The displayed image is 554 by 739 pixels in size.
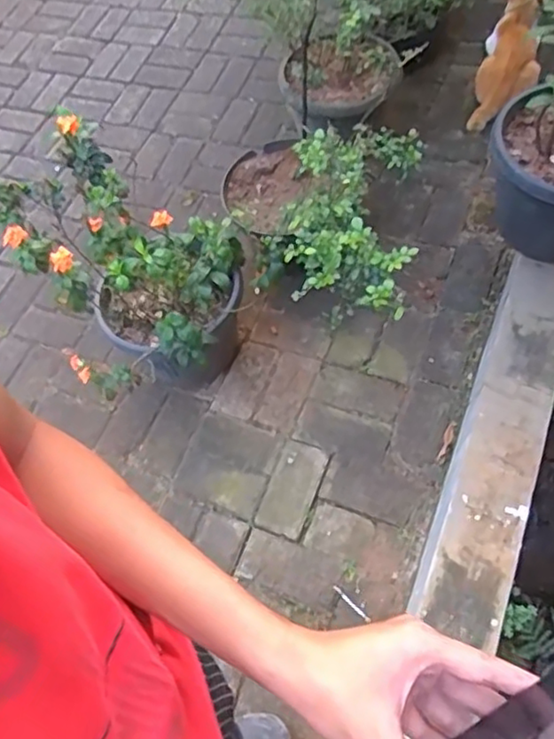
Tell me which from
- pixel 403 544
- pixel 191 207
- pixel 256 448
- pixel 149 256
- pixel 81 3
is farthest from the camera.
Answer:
pixel 81 3

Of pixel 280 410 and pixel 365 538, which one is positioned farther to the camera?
pixel 280 410

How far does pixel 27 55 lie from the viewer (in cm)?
235.2

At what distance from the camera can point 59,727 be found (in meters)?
0.298

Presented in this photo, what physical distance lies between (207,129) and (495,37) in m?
0.975

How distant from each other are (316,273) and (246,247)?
46.1 centimetres

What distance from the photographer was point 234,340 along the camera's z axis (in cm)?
160.8

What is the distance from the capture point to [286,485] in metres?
1.397

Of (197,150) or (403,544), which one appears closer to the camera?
(403,544)

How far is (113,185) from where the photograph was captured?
0.987 m

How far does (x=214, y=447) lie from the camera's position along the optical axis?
146.8 cm

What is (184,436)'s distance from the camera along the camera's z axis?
149.1cm

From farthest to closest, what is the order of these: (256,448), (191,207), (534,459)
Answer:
(191,207)
(256,448)
(534,459)

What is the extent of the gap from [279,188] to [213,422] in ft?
2.020

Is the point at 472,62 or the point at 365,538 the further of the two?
the point at 472,62

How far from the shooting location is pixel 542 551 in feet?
5.689

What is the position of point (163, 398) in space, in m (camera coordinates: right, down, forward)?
(-0.281, 0.071, 1.553)

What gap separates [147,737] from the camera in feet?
1.202

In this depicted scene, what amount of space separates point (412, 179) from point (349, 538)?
103.1 cm

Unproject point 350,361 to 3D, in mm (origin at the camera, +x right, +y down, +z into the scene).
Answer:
(179, -21, 1544)

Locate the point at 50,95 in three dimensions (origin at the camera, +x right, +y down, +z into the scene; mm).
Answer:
(-825, -1001, 2227)

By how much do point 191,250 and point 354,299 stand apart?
1.172 feet

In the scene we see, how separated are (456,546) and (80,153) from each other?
1.006 m
